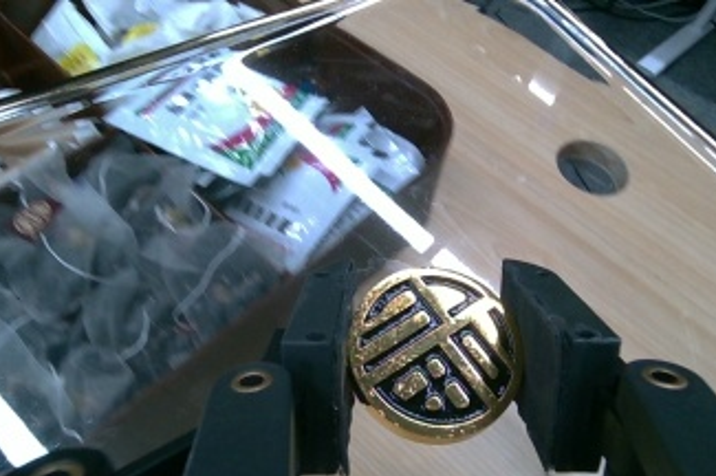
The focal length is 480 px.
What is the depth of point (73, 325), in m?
0.181
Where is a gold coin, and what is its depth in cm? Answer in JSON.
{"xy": [435, 358], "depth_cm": 9.0}
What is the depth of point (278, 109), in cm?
24.6
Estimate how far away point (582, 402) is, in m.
0.074
